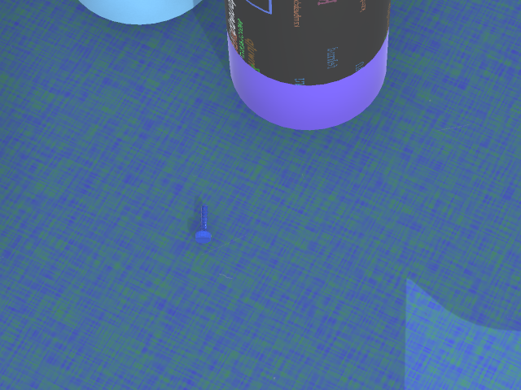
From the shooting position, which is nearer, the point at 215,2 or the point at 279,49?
the point at 279,49

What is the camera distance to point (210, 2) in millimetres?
866

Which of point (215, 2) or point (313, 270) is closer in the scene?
point (313, 270)

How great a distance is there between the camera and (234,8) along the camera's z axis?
2.532 feet

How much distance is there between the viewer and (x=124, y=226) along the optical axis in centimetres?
80.8

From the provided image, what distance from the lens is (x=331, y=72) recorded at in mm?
788

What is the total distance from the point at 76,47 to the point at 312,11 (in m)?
0.159

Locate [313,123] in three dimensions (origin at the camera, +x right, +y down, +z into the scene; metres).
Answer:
(0.025, -0.034, 0.825)

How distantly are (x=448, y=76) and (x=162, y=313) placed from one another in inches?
7.18

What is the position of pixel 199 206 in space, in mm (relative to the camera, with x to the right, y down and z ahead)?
(-28, 5, 812)

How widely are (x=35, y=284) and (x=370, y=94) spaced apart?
18.1 cm

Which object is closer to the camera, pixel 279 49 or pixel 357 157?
pixel 279 49

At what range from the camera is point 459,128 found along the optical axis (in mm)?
828

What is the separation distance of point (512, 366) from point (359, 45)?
0.516ft

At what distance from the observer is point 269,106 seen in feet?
2.690

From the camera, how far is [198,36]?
85.7 centimetres

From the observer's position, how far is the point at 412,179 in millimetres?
816

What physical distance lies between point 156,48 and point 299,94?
90 millimetres

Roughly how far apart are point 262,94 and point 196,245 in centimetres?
7.7

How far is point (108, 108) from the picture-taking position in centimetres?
83.9

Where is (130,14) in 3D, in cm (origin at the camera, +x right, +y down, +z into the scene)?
(-6.3, -8.8, 84.7)
